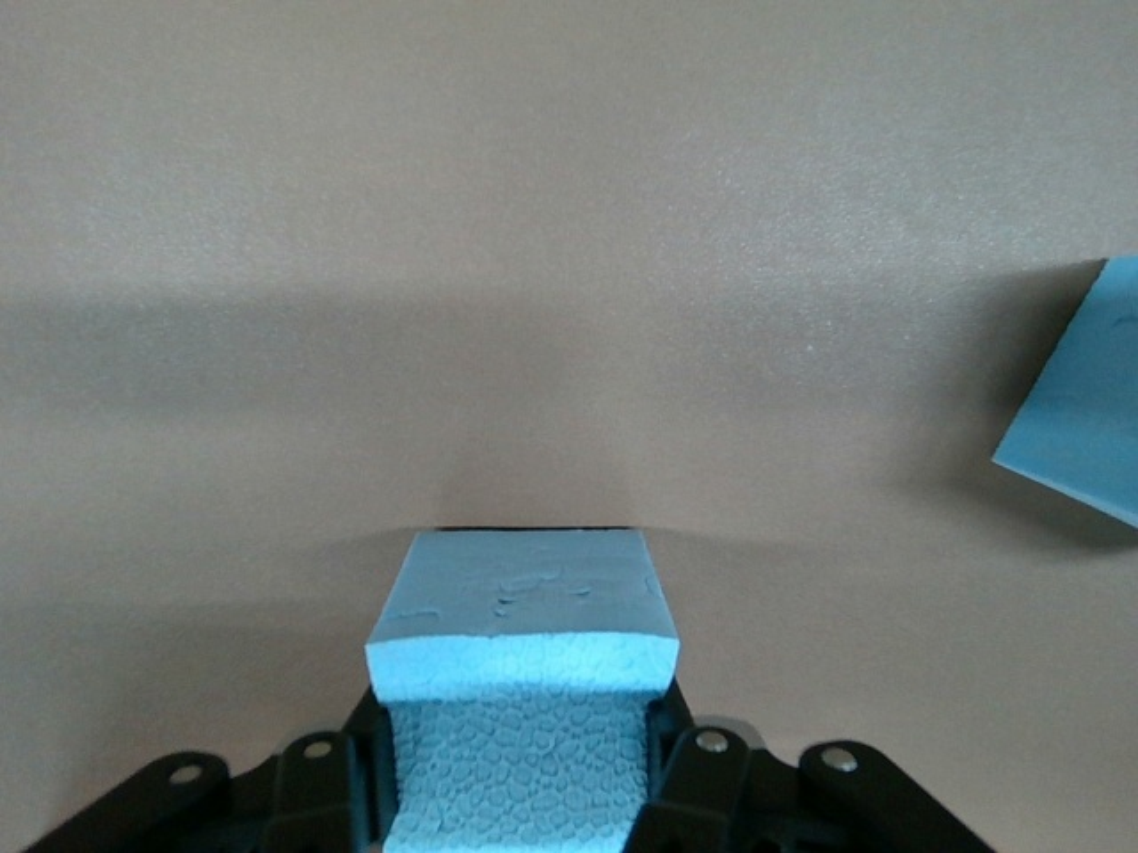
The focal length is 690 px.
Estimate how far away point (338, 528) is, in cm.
18.9
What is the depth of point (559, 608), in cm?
13.9
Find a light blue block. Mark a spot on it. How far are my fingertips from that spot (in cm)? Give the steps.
Where the fingertips would meet: pixel (527, 679), depth ≈ 16.4 cm
Light blue block: pixel (523, 647), depth ≈ 12.8 cm
Forward = object depth − fingertip depth = 12.8 − 16.4 = -3.6 cm
Right of the fingertips ≈ 0.2 cm
Down from the fingertips ≈ -1.9 cm
Total distance = √(forward² + right² + down²) = √((-3.6)² + 0.2² + (-1.9)²) = 4.1 cm
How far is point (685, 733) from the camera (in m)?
0.116
